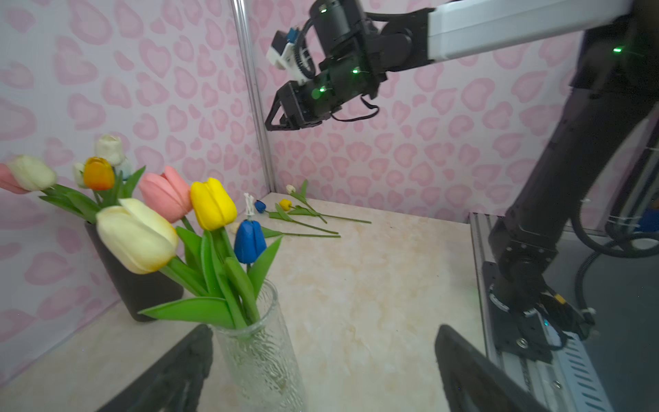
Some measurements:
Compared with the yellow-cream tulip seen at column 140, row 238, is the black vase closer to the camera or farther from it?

farther

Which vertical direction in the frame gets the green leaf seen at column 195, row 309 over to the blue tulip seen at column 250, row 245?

up

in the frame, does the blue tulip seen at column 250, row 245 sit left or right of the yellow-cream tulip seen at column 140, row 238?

right

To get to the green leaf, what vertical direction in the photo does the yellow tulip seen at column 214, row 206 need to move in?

down

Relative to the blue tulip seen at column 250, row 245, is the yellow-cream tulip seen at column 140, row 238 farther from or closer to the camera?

closer

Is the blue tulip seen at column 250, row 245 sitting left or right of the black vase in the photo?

right

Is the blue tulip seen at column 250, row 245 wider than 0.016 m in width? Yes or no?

yes

